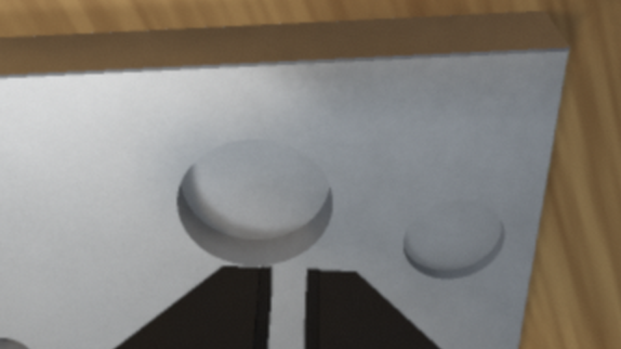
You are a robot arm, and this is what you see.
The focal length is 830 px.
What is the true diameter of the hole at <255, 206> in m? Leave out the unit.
0.033

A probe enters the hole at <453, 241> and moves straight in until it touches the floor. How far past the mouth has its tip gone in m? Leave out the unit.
0.003

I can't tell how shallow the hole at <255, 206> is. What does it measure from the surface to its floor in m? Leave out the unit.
0.009

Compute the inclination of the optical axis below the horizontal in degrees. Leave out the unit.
56

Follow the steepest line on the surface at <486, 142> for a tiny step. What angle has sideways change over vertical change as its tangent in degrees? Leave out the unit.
90

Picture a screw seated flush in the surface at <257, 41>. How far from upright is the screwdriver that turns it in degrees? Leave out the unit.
90

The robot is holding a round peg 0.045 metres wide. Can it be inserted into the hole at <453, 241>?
no

